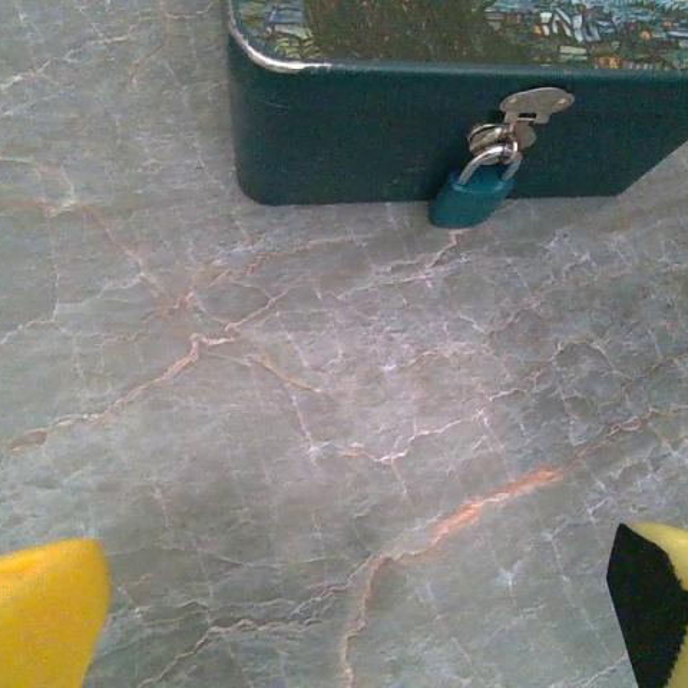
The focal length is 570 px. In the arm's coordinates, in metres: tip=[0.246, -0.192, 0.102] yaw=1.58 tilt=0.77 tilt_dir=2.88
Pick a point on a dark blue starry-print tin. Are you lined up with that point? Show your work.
Dark blue starry-print tin: at (371, 136)
Where the gripper would land if it went straight down: (290, 533)
Gap right in the picture ≈ 0.017 m
Gap up in the picture ≈ 0.118 m
Picture right, in the arm's axes = (cos(yaw), sin(yaw)) = (cos(1.58), sin(1.58)) = (-0.009, 1.000)
Picture up, in the arm's axes = (-sin(yaw), cos(yaw)) = (-1.000, -0.009)
Move = gap right × picture right + gap up × picture up = 0.017 × (-0.009, 1.000) + 0.118 × (-1.000, -0.009) = (-0.118, 0.016) m
Goal = tip + move = (0.246, -0.192) + (-0.118, 0.016) = (0.128, -0.176) m
Distance to move = √((-0.118)² + 0.016²) = 0.119 m
Lined up (within 0.02 m)? 0.119 ≥ 0.02, so no
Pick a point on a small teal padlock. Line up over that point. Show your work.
Small teal padlock: at (475, 194)
Where the gripper would land if it went straight down: (290, 533)
Gap right in the picture ≈ 0.060 m
Gap up in the picture ≈ 0.114 m
Picture right, in the arm's axes = (cos(yaw), sin(yaw)) = (cos(1.58), sin(1.58)) = (-0.009, 1.000)
Picture up, in the arm's axes = (-sin(yaw), cos(yaw)) = (-1.000, -0.009)
Move = gap right × picture right + gap up × picture up = 0.060 × (-0.009, 1.000) + 0.114 × (-1.000, -0.009) = (-0.115, 0.059) m
Goal = tip + move = (0.246, -0.192) + (-0.115, 0.059) = (0.131, -0.133) m
Distance to move = √((-0.115)² + 0.059²) = 0.129 m
Lined up before moving (within 0.02 m)? 0.129 ≥ 0.02, so no
